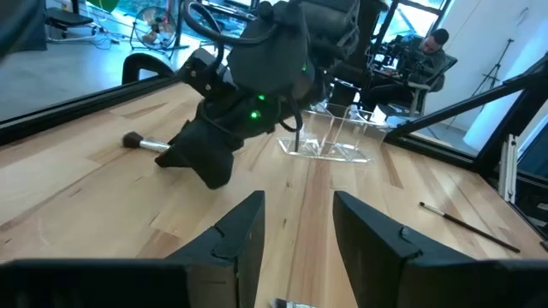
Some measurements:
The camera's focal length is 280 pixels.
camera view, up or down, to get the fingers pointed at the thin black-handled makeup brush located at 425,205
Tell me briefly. Down from the camera's view.
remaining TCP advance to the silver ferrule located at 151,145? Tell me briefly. About 25.1 cm, forward only.
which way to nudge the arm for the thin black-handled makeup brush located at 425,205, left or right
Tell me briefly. Easy: right.
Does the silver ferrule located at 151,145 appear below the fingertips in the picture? No.
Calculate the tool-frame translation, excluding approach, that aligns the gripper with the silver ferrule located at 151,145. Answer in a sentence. The gripper should go 17.5 cm to the left and 5.4 cm down.
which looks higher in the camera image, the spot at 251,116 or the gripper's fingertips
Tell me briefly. The spot at 251,116 is higher in the camera image.
